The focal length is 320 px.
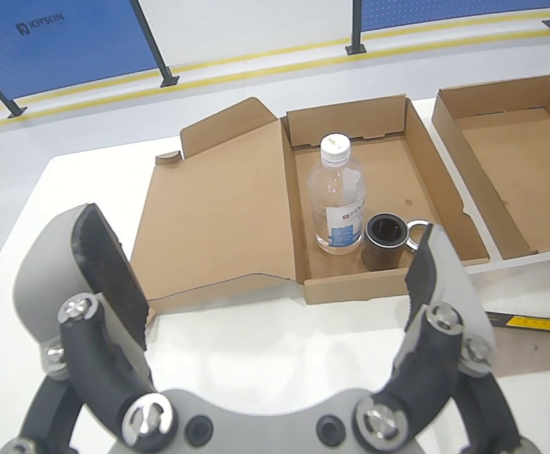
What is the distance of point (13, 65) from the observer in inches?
92.86

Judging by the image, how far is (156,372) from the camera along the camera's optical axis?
1.310 ft

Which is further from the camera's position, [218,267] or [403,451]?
[218,267]

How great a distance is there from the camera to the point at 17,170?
2101 millimetres

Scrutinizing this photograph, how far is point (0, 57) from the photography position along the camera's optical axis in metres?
2.295

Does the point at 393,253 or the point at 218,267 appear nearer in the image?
the point at 393,253

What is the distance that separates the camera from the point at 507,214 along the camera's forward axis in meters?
0.376

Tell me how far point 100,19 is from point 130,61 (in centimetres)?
34.7

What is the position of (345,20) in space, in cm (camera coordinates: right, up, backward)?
(50.7, 148.8, -216.6)

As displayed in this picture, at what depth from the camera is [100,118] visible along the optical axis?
230.9cm

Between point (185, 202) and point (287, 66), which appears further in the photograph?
point (287, 66)

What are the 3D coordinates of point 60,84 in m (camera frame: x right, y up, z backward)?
(-1.849, 1.221, -2.518)

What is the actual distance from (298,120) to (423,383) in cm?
52.0

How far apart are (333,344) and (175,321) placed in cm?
21.2

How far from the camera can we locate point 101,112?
2362 millimetres

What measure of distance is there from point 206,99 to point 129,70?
31.97 inches

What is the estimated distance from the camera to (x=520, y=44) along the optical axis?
1.999m

